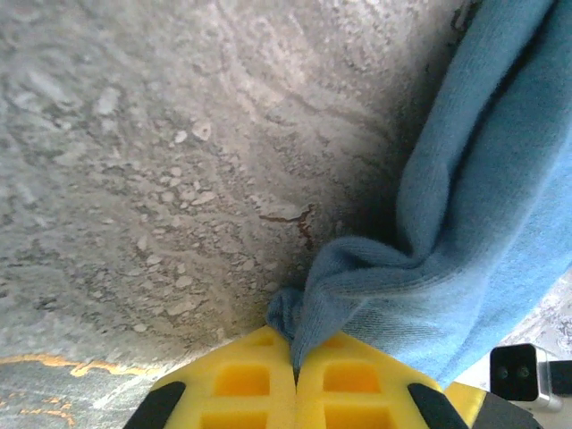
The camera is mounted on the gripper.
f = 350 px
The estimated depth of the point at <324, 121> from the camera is 3 inches.
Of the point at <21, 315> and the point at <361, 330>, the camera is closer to the point at <21, 315>.
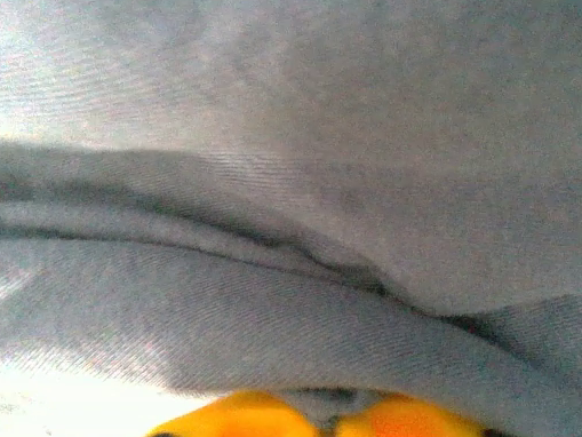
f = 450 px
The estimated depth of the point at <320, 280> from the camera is 3 inches.
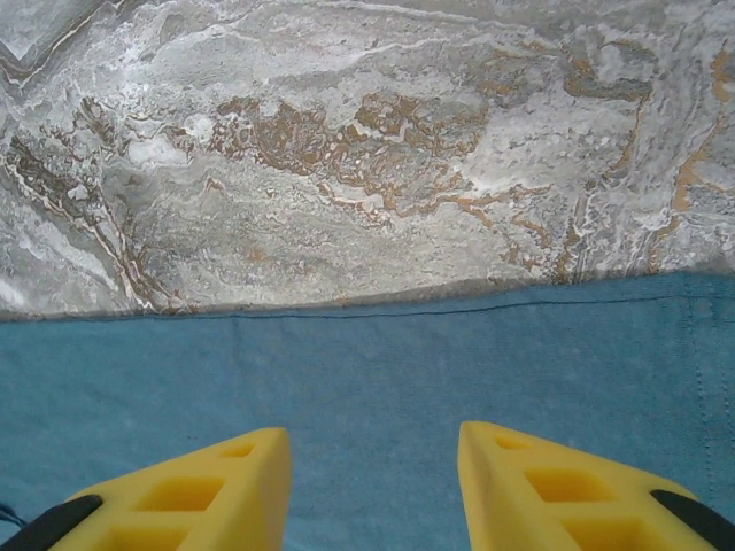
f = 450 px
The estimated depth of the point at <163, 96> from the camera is 8 inches.
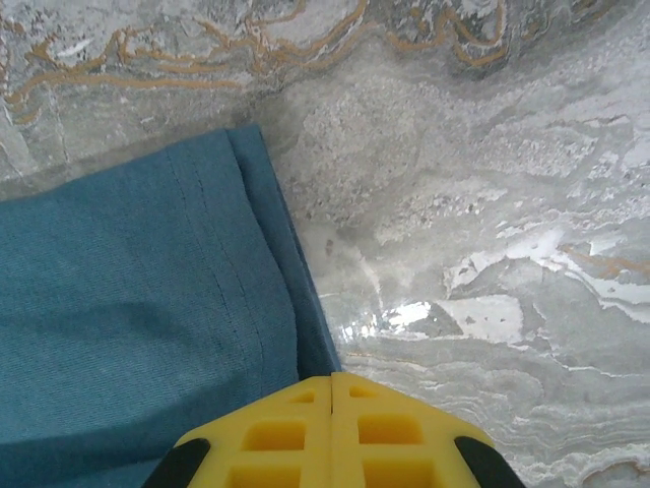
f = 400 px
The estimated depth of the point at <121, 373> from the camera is 5 inches.
